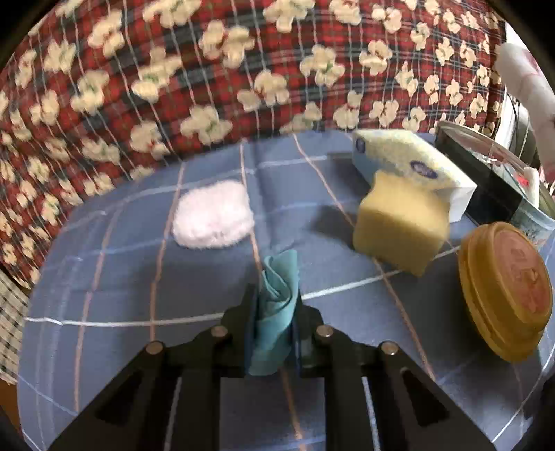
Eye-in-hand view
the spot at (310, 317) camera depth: 8.7 centimeters
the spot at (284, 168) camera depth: 25.7 centimeters
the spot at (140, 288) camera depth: 15.7 centimeters
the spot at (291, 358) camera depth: 11.2 centimeters
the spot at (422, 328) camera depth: 11.0 centimeters
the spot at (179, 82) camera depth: 21.2 centimeters
